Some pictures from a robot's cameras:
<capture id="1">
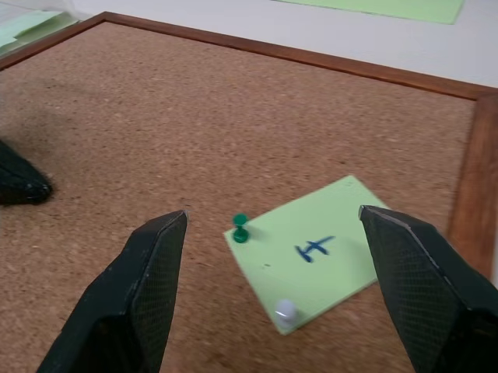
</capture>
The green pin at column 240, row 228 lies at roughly 13.5 cm from the camera.
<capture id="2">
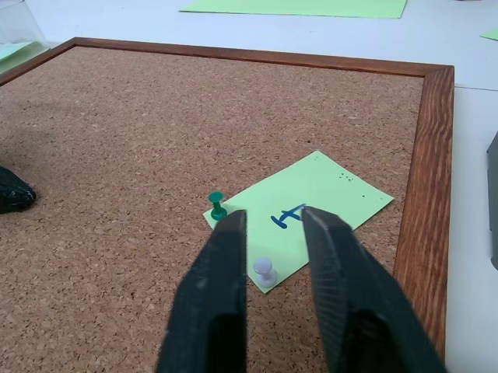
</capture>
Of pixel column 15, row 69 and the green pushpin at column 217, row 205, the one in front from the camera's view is the green pushpin at column 217, row 205.
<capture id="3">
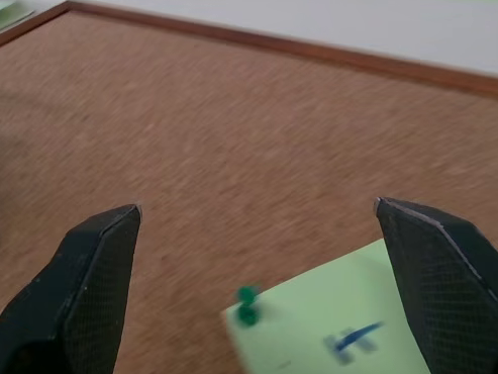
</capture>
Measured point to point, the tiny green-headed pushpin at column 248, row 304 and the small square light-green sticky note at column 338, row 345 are 3.0 cm apart.
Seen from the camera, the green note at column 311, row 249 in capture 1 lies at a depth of 13.0 cm.
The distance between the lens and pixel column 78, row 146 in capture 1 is 18.7 cm.
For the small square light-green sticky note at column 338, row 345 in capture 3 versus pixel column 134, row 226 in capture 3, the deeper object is the small square light-green sticky note at column 338, row 345 in capture 3.
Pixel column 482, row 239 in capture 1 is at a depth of 12.4 cm.
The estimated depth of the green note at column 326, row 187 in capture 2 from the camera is 15.0 cm.
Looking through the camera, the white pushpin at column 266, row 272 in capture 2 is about 11.0 cm away.
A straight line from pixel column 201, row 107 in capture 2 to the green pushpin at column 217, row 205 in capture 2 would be 10.2 cm long.
